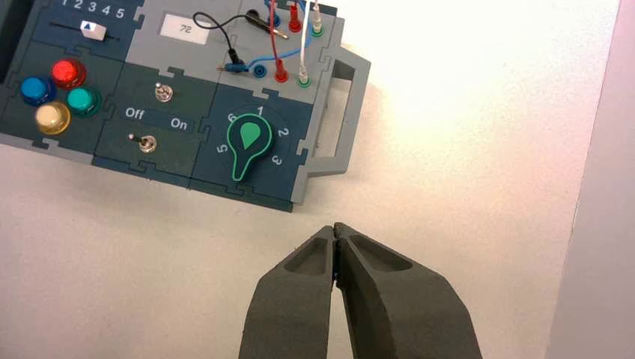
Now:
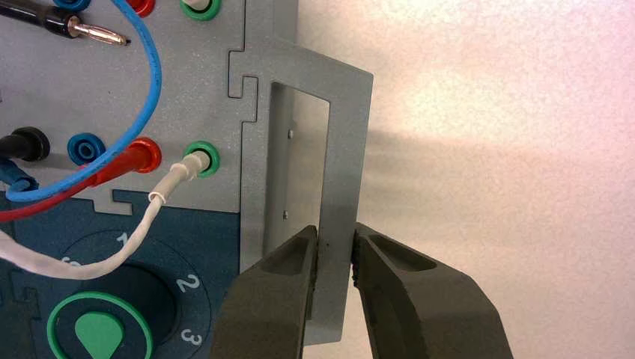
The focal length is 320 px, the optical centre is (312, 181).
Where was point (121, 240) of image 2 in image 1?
[259, 109]
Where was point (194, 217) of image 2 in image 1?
[294, 103]
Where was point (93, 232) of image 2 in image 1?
[248, 104]
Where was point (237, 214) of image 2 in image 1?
[312, 104]
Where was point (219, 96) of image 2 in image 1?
[315, 61]
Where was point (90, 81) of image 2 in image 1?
[269, 48]
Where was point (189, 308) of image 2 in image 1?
[280, 144]
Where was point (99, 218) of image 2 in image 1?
[253, 98]
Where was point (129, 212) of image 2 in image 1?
[267, 97]
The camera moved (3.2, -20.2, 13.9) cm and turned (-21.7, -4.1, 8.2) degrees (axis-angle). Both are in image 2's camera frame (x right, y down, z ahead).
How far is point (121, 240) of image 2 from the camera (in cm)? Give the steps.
Same point in image 1: (259, 109)
Lens distortion: small
With the camera's turn undone = (259, 109) rotated by (21.7, 4.1, -8.2) degrees = (254, -27)
Disparity in y = -27 - 240 = -267 px
Pixels from centre = -27 - 181 = -208 px
Depth = (focal length * move down - pixels from centre * move ahead) / disparity = (320 * (-20.2) - (-208) * 13.9) / (-267) = (-6464 - (-2891.2)) / (-267) = -3572.8 / (-267) = 13.4 cm
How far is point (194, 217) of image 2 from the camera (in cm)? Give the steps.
Same point in image 1: (294, 103)
Lens distortion: small
With the camera's turn undone = (294, 103) rotated by (21.7, 4.1, -8.2) degrees = (293, -43)
Disparity in y = -43 - 217 = -260 px
Pixels from centre = -43 - 181 = -224 px
Depth = (focal length * move down - pixels from centre * move ahead) / disparity = (320 * (-20.2) - (-224) * 13.9) / (-260) = (-6464 - (-3113.6)) / (-260) = -3350.4 / (-260) = 12.9 cm
